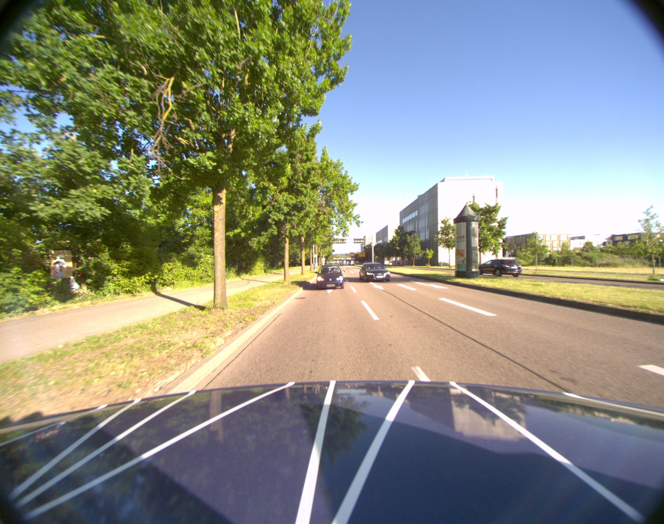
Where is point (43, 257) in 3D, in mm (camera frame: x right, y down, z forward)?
(-8263, -193, 6645)

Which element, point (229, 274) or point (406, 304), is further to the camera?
point (229, 274)

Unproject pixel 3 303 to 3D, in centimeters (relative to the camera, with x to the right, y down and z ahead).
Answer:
(-781, 93, 553)

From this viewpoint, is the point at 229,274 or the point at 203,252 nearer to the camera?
the point at 203,252

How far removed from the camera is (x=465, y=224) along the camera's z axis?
16116mm

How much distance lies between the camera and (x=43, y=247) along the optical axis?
6644 mm

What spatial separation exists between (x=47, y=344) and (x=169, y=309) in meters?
3.35

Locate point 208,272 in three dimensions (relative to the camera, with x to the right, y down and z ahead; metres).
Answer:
(-8.17, 0.49, 15.26)

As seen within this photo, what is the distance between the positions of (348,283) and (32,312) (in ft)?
50.1

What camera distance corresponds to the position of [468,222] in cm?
1601

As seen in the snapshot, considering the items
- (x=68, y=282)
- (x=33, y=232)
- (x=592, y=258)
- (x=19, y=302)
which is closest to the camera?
(x=19, y=302)

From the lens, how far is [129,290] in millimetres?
9100

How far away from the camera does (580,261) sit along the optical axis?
4960cm

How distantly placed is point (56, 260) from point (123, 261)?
6.68 ft

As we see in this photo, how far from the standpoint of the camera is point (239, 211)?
949cm

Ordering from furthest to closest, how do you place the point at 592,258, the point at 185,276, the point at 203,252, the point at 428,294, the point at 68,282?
the point at 592,258, the point at 203,252, the point at 185,276, the point at 428,294, the point at 68,282

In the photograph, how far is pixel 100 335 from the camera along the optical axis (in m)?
5.18

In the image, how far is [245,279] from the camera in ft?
68.2

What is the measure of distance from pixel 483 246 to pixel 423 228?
1777 inches

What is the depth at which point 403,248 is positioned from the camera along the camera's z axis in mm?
70120

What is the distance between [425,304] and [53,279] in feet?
39.8

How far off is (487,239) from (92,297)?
39158 millimetres
